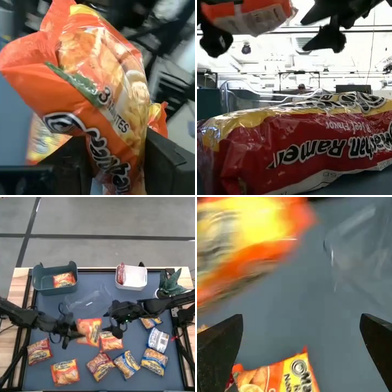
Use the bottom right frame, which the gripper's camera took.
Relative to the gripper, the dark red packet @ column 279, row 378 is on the left.
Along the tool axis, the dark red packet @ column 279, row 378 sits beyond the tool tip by 8.0 centimetres.
